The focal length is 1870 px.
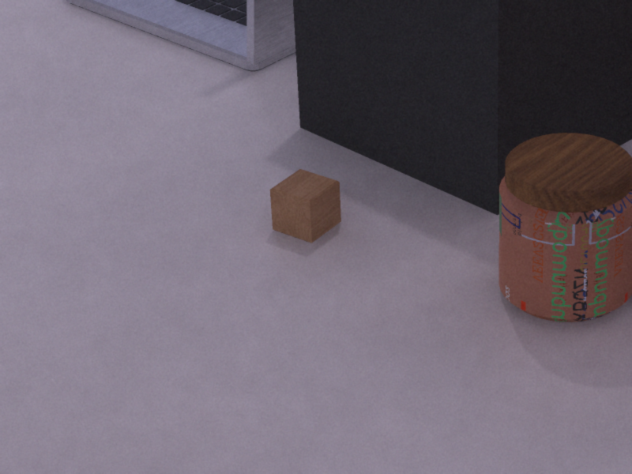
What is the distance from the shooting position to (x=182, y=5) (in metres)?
1.607

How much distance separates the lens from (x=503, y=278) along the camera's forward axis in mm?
1195

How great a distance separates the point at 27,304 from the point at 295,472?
259mm

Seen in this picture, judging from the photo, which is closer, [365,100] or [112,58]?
[365,100]

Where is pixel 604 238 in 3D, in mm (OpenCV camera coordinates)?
(177, 1, 1148)

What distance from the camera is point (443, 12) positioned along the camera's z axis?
125.9cm

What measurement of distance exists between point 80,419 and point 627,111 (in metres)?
0.490

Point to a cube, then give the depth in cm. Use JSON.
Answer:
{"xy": [306, 205], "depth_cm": 126.5}

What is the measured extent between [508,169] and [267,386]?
0.201 metres

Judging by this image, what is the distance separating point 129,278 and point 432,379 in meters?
0.235

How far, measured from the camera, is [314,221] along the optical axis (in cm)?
127.3

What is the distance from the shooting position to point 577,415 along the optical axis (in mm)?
1097

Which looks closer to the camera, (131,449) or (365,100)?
(131,449)

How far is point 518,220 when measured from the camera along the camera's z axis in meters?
1.156

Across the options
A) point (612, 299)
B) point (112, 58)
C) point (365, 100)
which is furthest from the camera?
point (112, 58)

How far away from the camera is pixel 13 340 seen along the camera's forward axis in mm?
1194

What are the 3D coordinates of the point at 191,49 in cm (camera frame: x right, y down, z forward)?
(-10.4, -15.6, 155.7)

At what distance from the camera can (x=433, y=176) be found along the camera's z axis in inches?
52.51
